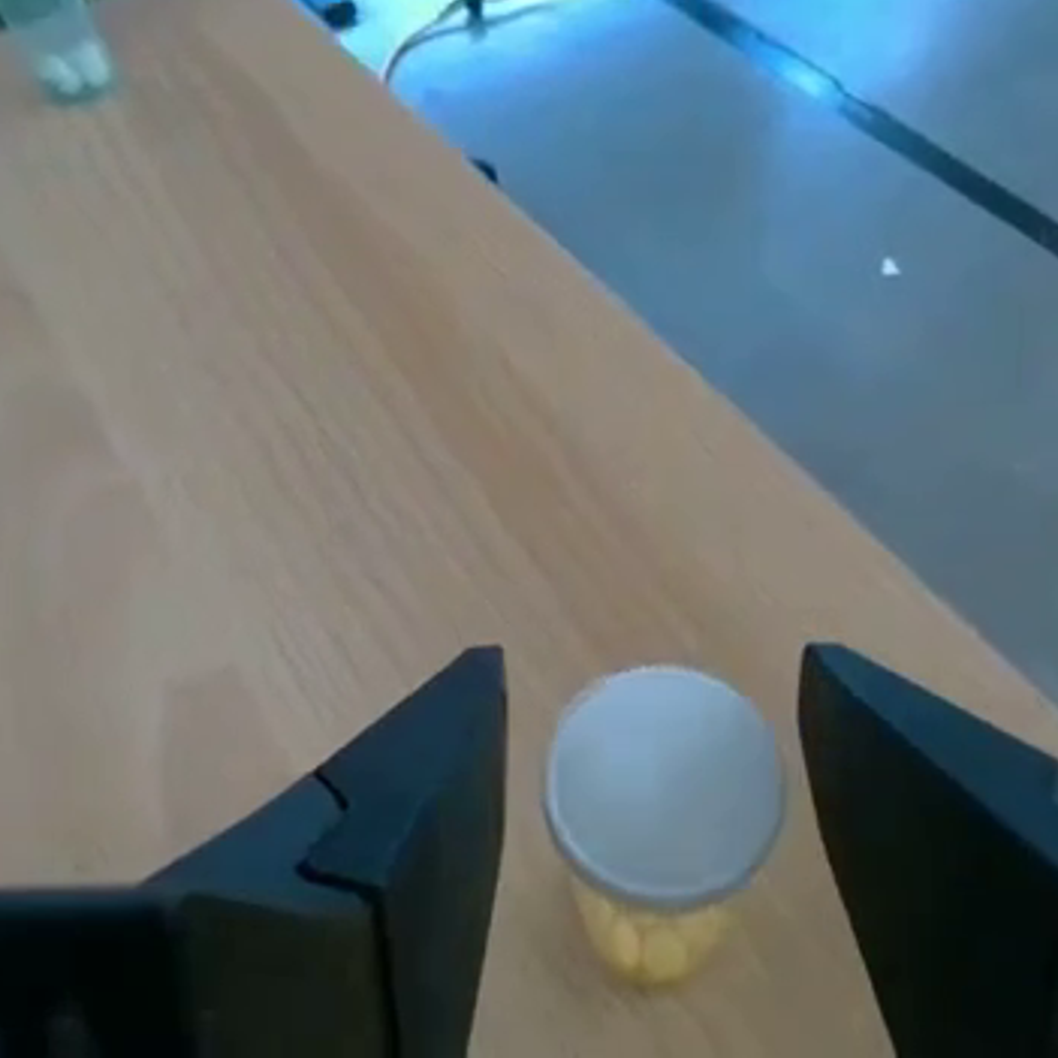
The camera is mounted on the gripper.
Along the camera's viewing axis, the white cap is four inches out.
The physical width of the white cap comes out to one inch.
